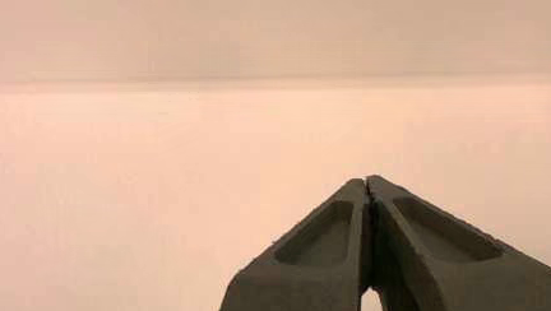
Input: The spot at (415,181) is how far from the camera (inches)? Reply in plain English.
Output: The camera is 21.0 inches from the spot at (415,181).
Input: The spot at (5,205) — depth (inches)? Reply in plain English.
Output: Looks like 20.8 inches.
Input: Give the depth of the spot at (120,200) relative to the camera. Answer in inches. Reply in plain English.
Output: Roughly 20.8 inches from the viewpoint.
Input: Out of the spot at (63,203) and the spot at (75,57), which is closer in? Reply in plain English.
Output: the spot at (63,203)
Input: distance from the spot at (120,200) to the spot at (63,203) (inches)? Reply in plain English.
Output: About 2.0 inches.
